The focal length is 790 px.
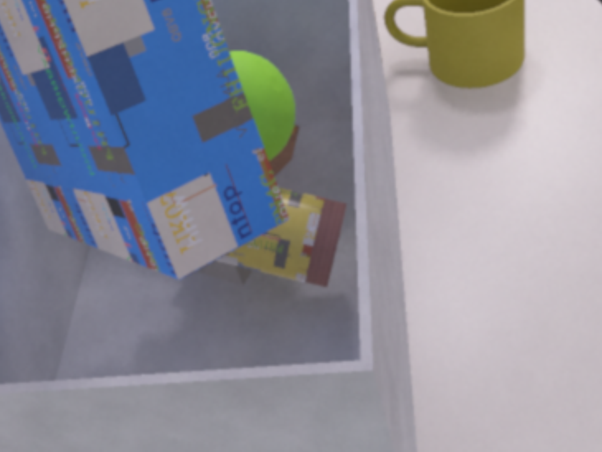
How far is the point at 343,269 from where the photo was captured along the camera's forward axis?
58.3cm

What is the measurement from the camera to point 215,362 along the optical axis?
552 mm

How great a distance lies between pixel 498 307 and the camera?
54.2 cm

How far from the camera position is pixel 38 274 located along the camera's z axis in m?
0.559

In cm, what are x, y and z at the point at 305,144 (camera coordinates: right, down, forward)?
(0.4, -7.0, 67.9)

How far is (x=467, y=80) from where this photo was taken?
68.0 cm

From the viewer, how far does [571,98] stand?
655 mm

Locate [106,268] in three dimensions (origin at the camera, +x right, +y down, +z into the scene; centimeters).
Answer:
(-15.9, 3.4, 63.1)

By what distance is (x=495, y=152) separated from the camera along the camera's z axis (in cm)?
63.3

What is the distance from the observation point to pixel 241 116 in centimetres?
34.4

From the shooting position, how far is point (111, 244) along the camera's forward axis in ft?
1.307
